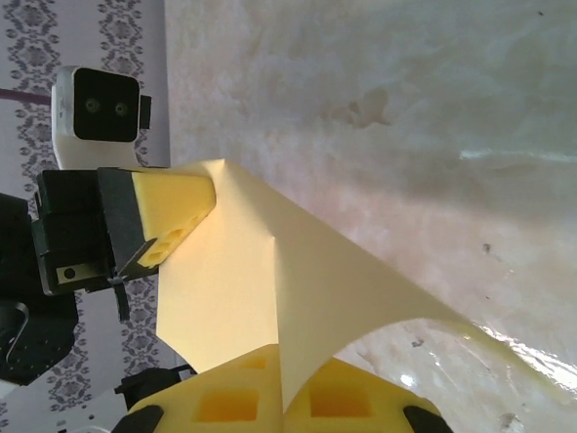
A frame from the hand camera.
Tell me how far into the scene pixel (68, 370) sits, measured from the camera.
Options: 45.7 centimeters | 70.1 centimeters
70.1 centimeters
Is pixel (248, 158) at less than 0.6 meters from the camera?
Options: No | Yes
Yes
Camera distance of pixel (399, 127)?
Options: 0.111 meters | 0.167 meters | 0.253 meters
0.253 meters
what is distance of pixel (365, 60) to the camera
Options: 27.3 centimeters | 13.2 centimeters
27.3 centimeters
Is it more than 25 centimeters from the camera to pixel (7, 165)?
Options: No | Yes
Yes
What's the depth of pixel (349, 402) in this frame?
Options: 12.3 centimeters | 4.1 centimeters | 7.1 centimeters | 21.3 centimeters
7.1 centimeters
